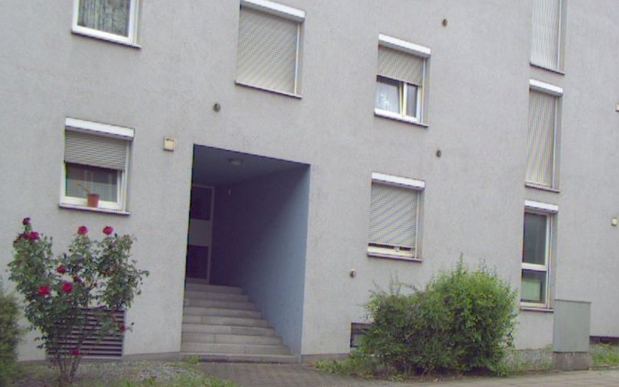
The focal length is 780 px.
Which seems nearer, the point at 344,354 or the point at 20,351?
the point at 20,351

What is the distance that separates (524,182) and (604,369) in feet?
18.1

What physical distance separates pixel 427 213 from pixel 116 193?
685cm

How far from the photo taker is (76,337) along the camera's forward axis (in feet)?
35.2

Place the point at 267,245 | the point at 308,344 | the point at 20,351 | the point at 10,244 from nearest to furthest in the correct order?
the point at 10,244
the point at 20,351
the point at 308,344
the point at 267,245

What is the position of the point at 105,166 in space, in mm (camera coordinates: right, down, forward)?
(-3915, -489, 14833)

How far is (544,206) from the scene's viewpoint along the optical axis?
19141mm

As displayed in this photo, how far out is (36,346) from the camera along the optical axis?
39.2 feet

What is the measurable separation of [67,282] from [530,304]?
11613 mm

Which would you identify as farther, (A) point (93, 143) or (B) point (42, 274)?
(A) point (93, 143)

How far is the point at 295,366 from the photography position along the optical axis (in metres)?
13.2

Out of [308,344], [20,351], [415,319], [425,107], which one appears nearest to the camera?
[20,351]

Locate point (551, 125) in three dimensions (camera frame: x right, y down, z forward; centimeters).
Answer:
(577, -153, 1942)

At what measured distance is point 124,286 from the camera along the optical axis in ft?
34.5

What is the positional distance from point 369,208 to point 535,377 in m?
4.99

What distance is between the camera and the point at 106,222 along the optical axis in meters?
10.6

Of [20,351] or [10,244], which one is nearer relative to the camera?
[10,244]

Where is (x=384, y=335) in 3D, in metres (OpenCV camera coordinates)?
(1.24, 2.30, 13.04)

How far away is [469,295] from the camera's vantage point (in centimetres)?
1346

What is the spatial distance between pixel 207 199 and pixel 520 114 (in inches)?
294

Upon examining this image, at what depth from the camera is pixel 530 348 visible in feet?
56.8

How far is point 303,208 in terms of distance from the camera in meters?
15.1

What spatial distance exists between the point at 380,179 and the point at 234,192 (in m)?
3.37
